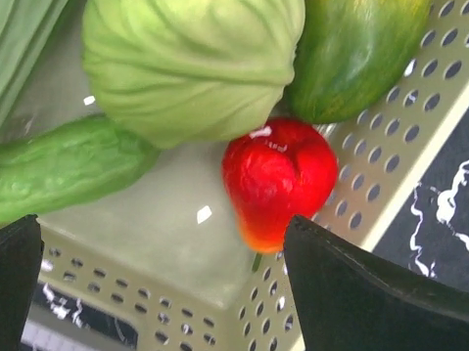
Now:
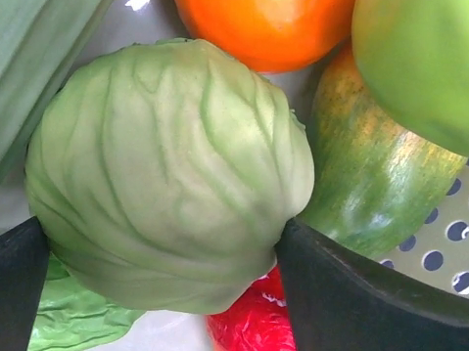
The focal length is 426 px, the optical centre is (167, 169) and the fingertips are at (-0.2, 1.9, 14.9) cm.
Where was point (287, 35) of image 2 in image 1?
out of view
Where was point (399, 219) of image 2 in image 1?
[373, 55]
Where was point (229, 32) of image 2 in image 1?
out of view
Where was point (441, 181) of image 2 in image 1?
[405, 17]
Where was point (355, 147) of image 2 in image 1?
[323, 0]
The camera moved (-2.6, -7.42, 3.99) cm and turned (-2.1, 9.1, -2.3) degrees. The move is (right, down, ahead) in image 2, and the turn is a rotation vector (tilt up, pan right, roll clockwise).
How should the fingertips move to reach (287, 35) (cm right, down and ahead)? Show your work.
Match in image 1: out of view, so can't triangulate
Depth ≈ 13.9 cm
Right of the camera = (x − centre x) × depth ÷ focal length = (287 − 167) × 13.9 ÷ 426 = 3.9 cm
Down from the camera = (y − centre y) × depth ÷ focal length = (35 − 169) × 13.9 ÷ 426 = -4.4 cm
Offset = (right, down, depth) − fingertips = (3.9, -4.4, 13.9) − (-0.2, 1.9, 14.9) = (4.1, -6.3, -1.0) cm
If I closed now, would that point be between the fingertips? no
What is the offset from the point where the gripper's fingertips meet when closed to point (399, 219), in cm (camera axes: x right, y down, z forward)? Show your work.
Match in image 1: (373, 55)
Lens distortion: small
With the camera's turn undone = (373, 55) rotated by (2.1, -9.1, 2.3) degrees = (301, 52)
Shift in y = 52 − 219 = -167 px
Pixels from centre = 52 − 169 = -117 px
Depth = (focal length × move down − pixels from centre × move ahead) ÷ shift = (426 × (-7.42) − (-117) × 3.99) ÷ (-167) = (-3160.92 − (-466.83)) ÷ (-167) = -2694.09 ÷ (-167) = 16.1 cm
Right of the camera = (x − centre x) × depth ÷ focal length = (399 − 167) × 16.1 ÷ 426 = 8.8 cm
Down from the camera = (y − centre y) × depth ÷ focal length = (219 − 169) × 16.1 ÷ 426 = 1.9 cm
Offset = (right, down, depth) − fingertips = (8.8, 1.9, 16.1) − (-0.2, 1.9, 14.9) = (9.0, 0.0, 1.2) cm
If I closed now, would that point be between the fingertips? no
